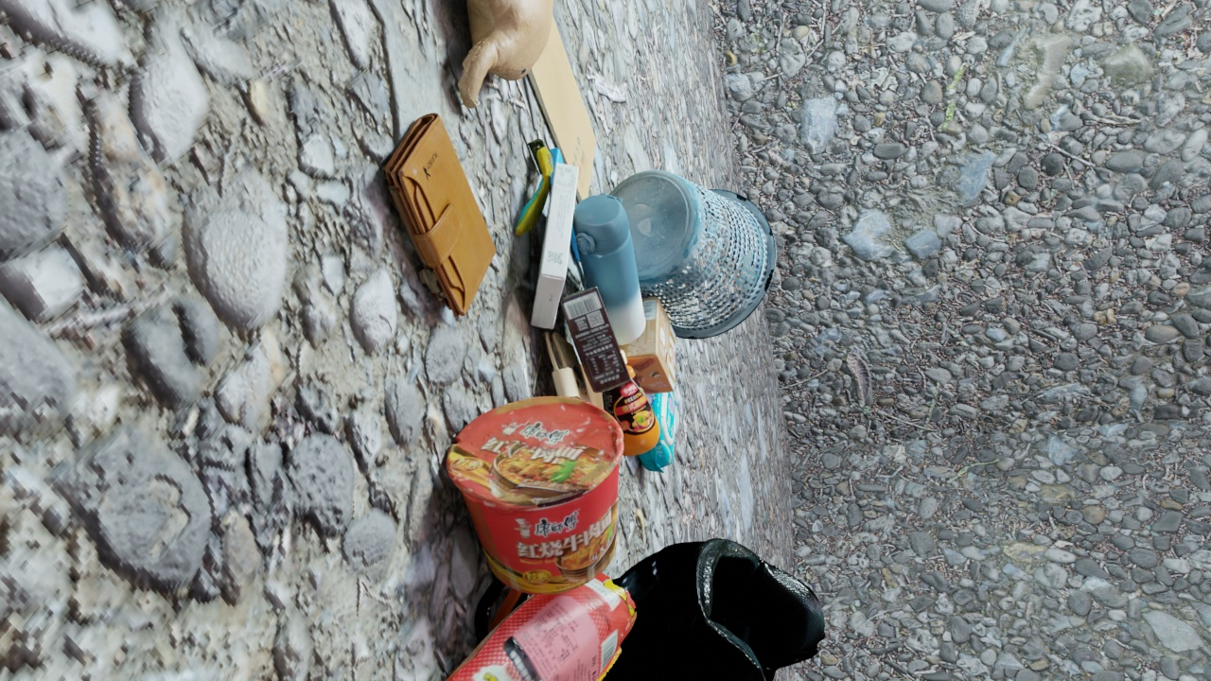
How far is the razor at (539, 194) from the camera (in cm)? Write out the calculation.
Opposite edges: (539, 139), (522, 235)
Real size across the line of sight ≈ 10.2 cm
Size in pixels = √((539 - 522)² + (235 - 139)²) = 97 px
Focal length ≈ 870 px
Depth = focal length × real size / size in pixels = 870 × 10.2 / 97 = 91.5 cm
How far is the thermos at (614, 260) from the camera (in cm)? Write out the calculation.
Opposite edges: (594, 195), (623, 345)
Real size across the line of sight ≈ 17.8 cm
Size in pixels = √((623 - 594)² + (345 - 195)²) = 153 px
Depth = focal length × real size / size in pixels = 870 × 17.8 / 153 = 101.2 cm
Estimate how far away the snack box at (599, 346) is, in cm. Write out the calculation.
Opposite edges: (577, 292), (612, 390)
Real size across the line of sight ≈ 11.2 cm
Size in pixels = √((612 - 577)² + (390 - 292)²) = 104 px
Depth = focal length × real size / size in pixels = 870 × 11.2 / 104 = 93.7 cm
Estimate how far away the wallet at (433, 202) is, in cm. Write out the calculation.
Opposite edges: (404, 134), (475, 297)
Real size across the line of sight ≈ 14.1 cm
Size in pixels = √((475 - 404)² + (297 - 134)²) = 178 px
Depth = focal length × real size / size in pixels = 870 × 14.1 / 178 = 68.9 cm
